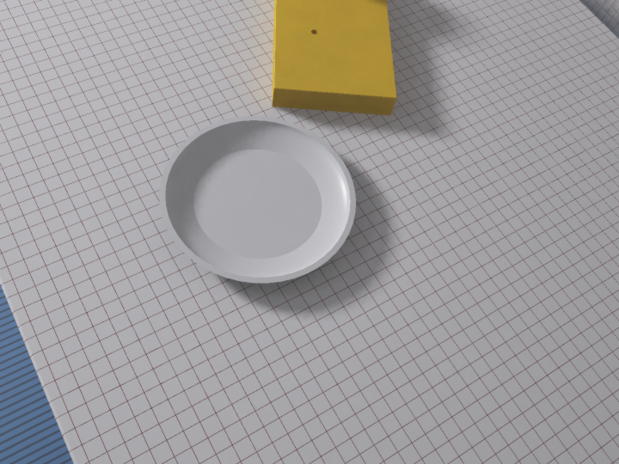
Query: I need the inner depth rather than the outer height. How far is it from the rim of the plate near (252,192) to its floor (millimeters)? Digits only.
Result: 12
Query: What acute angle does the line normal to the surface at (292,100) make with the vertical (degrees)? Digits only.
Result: 90
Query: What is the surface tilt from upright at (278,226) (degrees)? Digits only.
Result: 90
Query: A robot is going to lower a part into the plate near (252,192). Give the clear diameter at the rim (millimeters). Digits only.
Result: 147
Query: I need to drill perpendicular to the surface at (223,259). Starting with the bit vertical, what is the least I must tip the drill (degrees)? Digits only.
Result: 23
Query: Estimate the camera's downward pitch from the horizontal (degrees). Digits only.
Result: 60
